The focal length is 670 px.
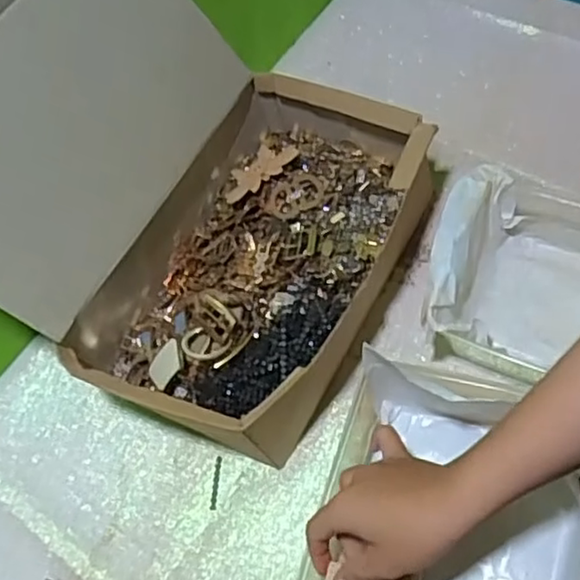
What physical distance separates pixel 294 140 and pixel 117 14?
0.22 metres

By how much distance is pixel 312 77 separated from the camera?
0.80m

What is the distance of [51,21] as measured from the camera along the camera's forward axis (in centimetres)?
55.2

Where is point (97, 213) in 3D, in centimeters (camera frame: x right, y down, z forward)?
(-16.5, -6.8, 59.8)

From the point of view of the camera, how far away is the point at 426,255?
648 mm

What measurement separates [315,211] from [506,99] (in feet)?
0.84

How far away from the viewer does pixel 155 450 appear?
2.028 feet

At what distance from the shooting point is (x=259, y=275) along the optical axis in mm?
632

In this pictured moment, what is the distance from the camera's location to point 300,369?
51.1 centimetres

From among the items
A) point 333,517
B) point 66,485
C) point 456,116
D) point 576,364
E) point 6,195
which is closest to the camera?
point 576,364

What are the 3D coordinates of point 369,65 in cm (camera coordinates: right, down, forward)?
(9.4, -26.4, 76.4)

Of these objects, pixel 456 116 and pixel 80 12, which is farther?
pixel 456 116

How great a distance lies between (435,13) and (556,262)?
35.3cm

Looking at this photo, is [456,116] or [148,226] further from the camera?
[456,116]

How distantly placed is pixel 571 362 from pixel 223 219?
0.40m

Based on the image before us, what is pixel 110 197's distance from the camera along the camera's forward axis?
1.989ft

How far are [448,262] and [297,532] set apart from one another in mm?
253

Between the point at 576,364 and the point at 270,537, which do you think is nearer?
the point at 576,364

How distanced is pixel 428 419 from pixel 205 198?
0.31m

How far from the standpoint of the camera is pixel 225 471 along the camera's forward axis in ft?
1.95

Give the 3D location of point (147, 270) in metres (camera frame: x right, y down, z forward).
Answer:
(-0.134, -0.020, 0.653)

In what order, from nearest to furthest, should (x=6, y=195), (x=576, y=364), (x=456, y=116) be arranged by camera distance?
(x=576, y=364), (x=6, y=195), (x=456, y=116)

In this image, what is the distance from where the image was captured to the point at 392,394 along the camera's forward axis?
22.28 inches
